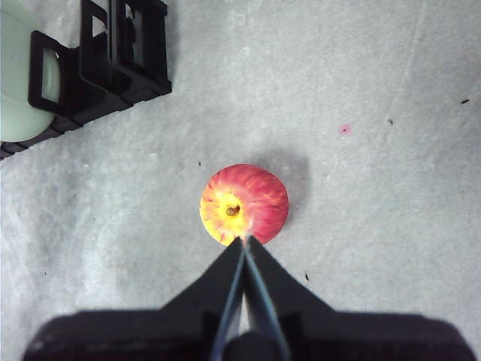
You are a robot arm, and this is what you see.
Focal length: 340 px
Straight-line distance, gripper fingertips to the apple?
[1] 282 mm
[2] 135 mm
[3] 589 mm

[2]

